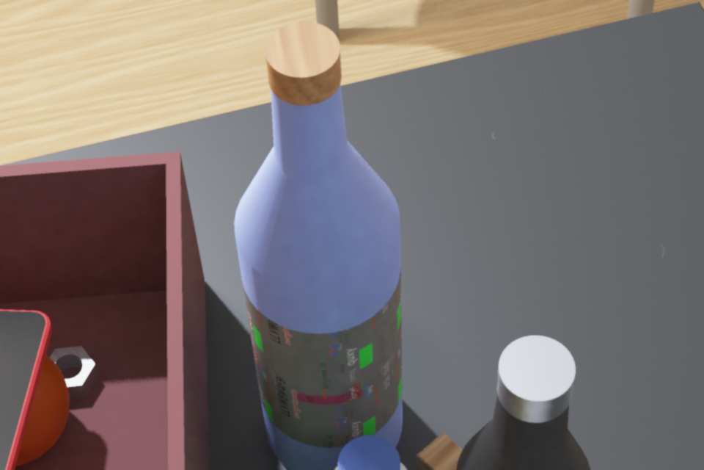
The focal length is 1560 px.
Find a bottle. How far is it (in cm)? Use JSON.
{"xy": [320, 266], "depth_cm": 68.8}
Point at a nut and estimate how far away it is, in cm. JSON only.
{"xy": [79, 360], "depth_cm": 88.0}
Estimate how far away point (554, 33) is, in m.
1.97
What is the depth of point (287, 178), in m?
0.67
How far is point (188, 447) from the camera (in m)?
0.74
